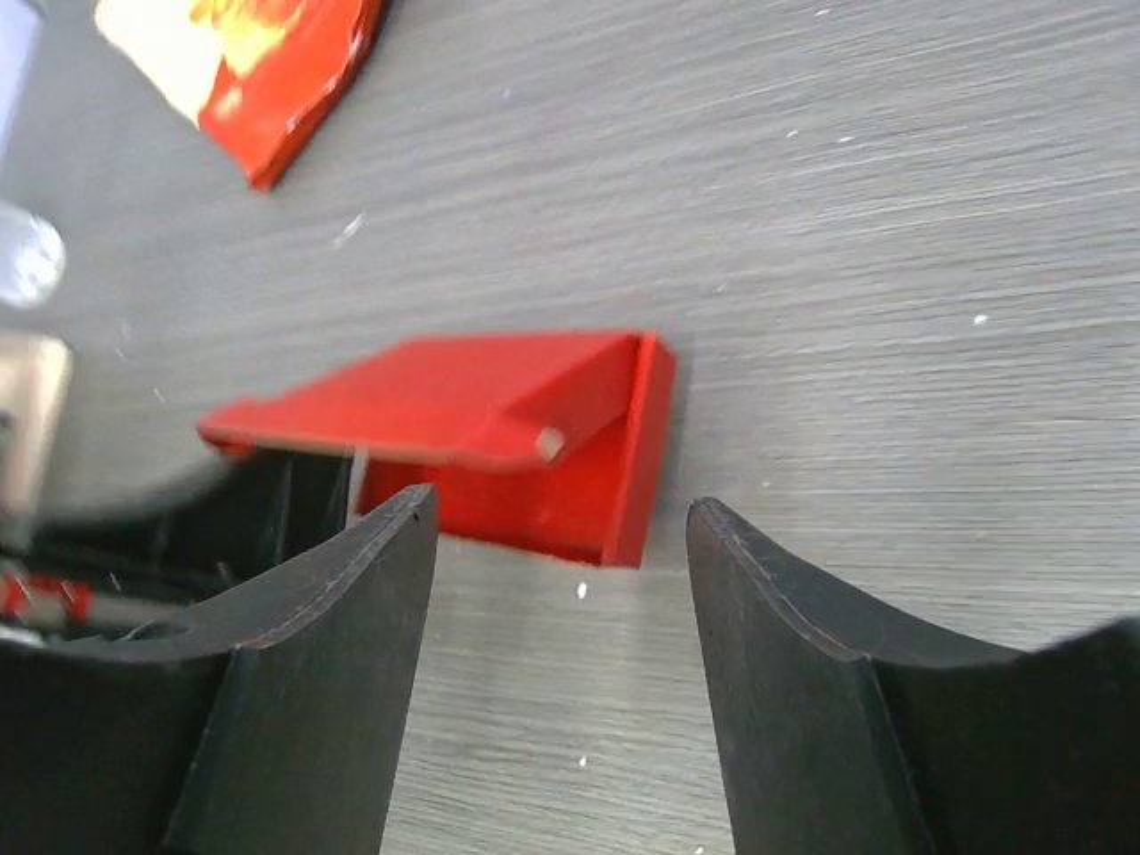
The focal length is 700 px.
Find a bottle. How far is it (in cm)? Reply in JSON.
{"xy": [32, 257], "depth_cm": 49.4}
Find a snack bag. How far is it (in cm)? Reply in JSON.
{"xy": [255, 70], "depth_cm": 42.3}
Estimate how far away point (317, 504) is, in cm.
25.7
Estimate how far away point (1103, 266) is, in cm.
22.2
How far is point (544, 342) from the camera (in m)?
0.262
